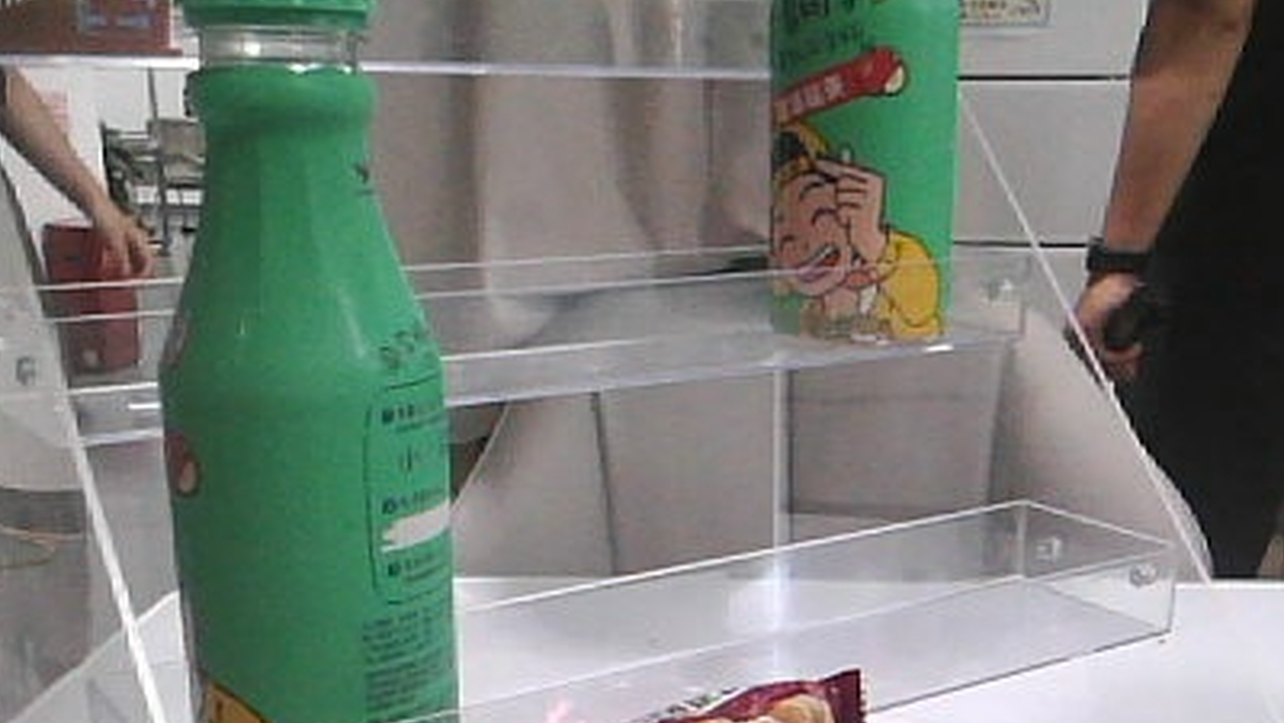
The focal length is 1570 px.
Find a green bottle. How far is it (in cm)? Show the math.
Position in the image: (303, 361)
Endpoints: (162, 399), (440, 376)
Size in the image = sqrt((440 - 162)^2 + (399 - 376)^2) = 279 px
True size: about 6.3 cm
Depth = focal length * true size / size in the image = 1570 * 6.3 / 279 = 35.5 cm
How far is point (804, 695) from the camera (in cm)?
41.1
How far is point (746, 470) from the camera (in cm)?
103.1
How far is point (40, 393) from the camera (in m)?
0.392
